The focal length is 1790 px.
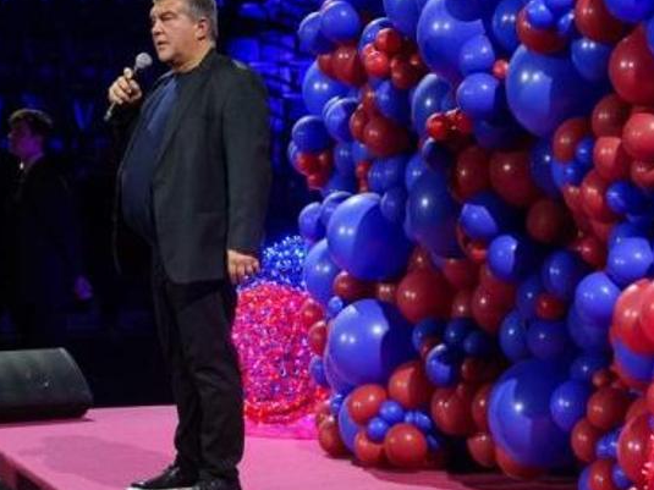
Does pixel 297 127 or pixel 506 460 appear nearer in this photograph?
pixel 506 460

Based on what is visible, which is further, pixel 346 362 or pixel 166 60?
pixel 346 362

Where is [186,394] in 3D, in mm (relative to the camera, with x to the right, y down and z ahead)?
(-379, 403, 4866)

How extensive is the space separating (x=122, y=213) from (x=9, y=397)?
1860 millimetres

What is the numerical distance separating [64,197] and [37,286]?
407 mm

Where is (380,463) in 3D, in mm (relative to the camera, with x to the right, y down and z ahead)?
(169, 688, 5637)

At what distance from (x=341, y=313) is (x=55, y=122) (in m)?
9.52

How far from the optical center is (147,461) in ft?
18.9

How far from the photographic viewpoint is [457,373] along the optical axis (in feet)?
17.8

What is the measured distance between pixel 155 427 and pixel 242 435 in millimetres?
2029

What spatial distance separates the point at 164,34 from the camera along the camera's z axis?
4.65m

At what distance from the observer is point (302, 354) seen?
21.4 feet

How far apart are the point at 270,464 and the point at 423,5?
5.08ft

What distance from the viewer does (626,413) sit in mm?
4605

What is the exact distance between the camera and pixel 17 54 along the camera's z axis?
50.4 feet

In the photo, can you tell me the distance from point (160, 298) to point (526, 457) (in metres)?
1.13

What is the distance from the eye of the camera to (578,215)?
474 cm

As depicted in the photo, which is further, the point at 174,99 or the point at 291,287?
the point at 291,287

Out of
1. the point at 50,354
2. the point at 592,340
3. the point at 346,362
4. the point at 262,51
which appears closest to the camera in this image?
the point at 592,340

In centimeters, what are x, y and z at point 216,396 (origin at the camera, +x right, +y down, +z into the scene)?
(-28, 39, 460)

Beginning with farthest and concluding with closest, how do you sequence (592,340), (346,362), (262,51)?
(262,51) > (346,362) > (592,340)

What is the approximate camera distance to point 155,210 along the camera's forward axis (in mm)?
4611

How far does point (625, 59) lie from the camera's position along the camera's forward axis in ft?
14.3
